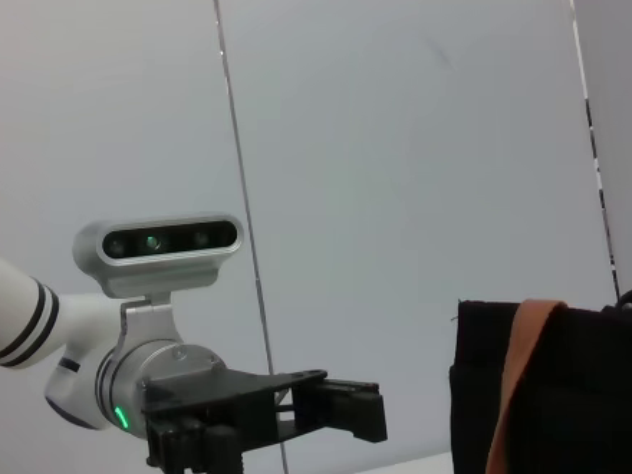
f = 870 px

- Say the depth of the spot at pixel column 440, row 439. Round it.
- The depth of the spot at pixel column 440, row 439 is 95 cm.
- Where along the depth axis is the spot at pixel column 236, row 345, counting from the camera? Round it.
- The depth at the spot at pixel column 236, row 345 is 89 cm.
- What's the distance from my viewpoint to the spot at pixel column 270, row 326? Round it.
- From where the picture was taken, the spot at pixel column 270, row 326 is about 89 cm away.
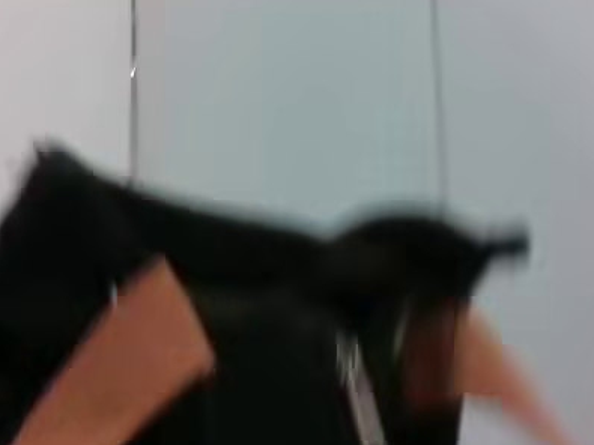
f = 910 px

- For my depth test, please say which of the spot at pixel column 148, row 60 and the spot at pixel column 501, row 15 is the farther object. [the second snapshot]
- Looking at the spot at pixel column 148, row 60 and the spot at pixel column 501, row 15, the one further back is the spot at pixel column 148, row 60.
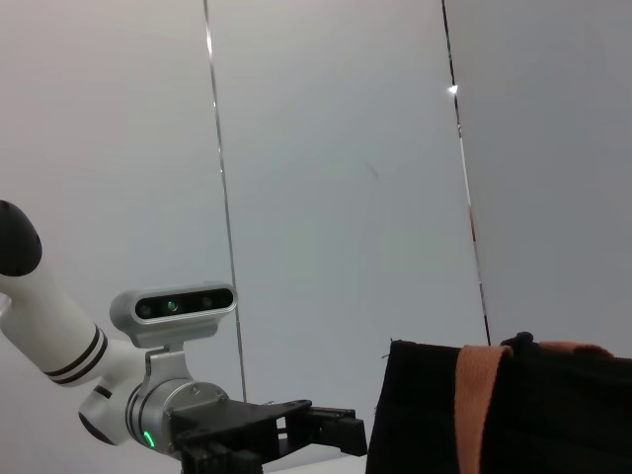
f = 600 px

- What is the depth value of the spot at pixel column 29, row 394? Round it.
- Measured from the camera, the spot at pixel column 29, row 394 is 74 cm away.
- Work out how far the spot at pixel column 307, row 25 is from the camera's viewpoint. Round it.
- The spot at pixel column 307, row 25 appears at a camera distance of 91 cm.
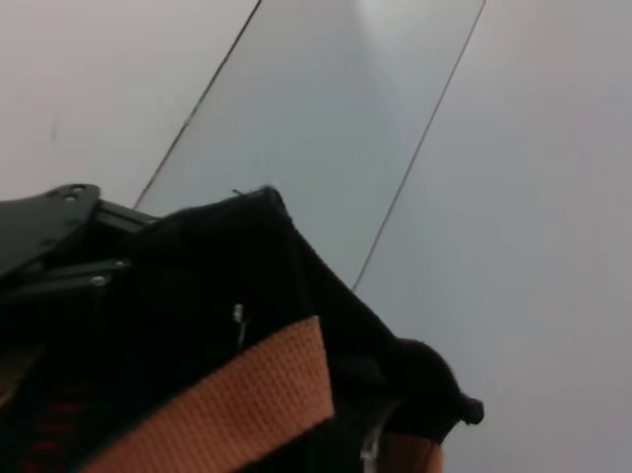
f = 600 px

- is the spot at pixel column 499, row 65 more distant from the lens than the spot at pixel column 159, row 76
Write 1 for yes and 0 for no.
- 0
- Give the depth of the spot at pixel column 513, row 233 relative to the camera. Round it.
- The camera is separated from the spot at pixel column 513, row 233 by 63 cm.
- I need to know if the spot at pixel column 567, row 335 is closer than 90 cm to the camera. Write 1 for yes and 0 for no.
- 1
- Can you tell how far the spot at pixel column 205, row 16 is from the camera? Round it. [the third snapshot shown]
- Seen from the camera, the spot at pixel column 205, row 16 lies at a depth of 87 cm.
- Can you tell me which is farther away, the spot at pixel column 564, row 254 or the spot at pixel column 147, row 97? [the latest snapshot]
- Of the spot at pixel column 564, row 254 and the spot at pixel column 147, row 97, the one with the larger depth is the spot at pixel column 147, row 97.
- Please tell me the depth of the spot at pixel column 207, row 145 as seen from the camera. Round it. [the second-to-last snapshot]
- The z-distance from the camera to the spot at pixel column 207, row 145 is 86 cm.
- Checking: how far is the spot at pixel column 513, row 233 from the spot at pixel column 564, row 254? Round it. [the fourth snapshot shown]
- Measured in 3D, the distance from the spot at pixel column 513, row 233 to the spot at pixel column 564, row 254 is 5 cm.
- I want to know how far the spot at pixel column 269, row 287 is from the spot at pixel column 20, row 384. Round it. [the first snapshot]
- The distance separating the spot at pixel column 269, row 287 and the spot at pixel column 20, row 384 is roughly 25 cm.
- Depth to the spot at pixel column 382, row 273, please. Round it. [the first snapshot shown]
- In camera coordinates, the spot at pixel column 382, row 273 has a depth of 92 cm.
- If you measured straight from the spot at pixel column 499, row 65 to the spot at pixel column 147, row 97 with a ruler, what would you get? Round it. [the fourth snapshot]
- Going straight from the spot at pixel column 499, row 65 to the spot at pixel column 147, row 97 covers 48 cm.
